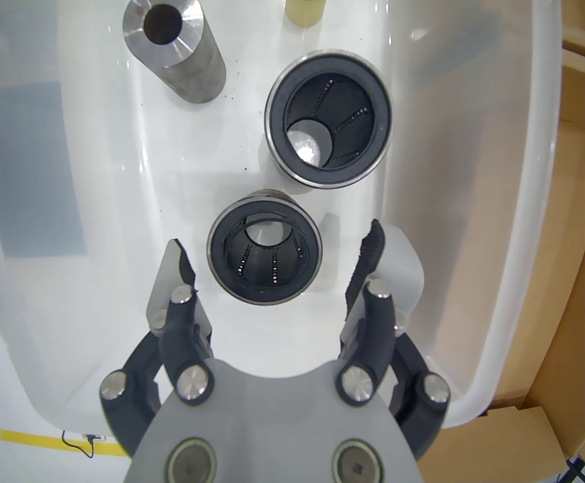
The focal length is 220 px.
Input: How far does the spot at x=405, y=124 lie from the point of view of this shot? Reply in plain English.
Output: Depth: 13.8 cm.
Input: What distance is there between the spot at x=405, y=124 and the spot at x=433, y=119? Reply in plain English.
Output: Somewhere around 2.8 cm.
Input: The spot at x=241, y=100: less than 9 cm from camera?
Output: No.
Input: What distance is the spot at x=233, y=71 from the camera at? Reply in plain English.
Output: About 14.1 cm from the camera.
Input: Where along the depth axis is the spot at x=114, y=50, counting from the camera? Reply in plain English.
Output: That's 13.2 cm.
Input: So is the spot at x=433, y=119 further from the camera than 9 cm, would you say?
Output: Yes.
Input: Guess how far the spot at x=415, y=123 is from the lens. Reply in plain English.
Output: I'd say 12.9 cm.
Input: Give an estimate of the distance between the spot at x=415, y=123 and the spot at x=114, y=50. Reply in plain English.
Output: Estimated: 19.9 cm.
